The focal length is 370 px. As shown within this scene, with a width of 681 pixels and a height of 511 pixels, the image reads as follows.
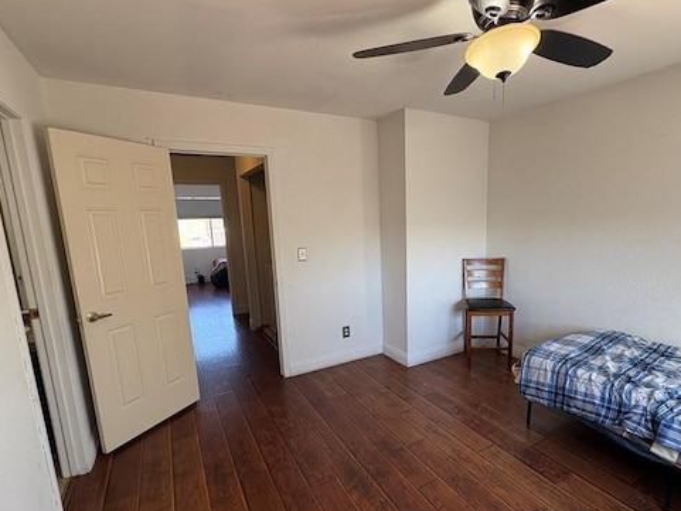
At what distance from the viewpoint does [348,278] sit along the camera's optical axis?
11.9 feet

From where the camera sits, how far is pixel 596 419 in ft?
6.04

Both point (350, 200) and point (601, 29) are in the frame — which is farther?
point (350, 200)

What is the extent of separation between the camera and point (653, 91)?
2.37 m

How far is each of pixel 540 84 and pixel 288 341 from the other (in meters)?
2.91

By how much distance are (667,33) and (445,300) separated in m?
2.47

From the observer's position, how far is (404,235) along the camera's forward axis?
11.0 ft

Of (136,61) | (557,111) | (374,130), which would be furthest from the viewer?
(374,130)

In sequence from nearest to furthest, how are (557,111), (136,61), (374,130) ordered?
(136,61) → (557,111) → (374,130)

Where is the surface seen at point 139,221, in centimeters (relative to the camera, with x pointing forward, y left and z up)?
(263, 131, 21)

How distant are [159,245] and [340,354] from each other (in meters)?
1.88

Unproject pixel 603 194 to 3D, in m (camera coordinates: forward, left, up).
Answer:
(2.71, -2.06, 0.47)

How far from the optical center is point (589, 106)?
9.06 feet

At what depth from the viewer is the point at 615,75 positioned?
8.02 feet

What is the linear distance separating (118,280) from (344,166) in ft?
6.66

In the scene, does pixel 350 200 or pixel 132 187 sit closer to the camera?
pixel 132 187

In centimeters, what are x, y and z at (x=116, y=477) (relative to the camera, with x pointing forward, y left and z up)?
(218, 127, -129)

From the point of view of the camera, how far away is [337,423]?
8.38 ft

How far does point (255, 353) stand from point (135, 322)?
1.71 meters

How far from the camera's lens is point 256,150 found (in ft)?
10.5

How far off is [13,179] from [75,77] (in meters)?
0.87

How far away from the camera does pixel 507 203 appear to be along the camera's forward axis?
11.6 feet

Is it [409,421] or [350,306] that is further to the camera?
[350,306]
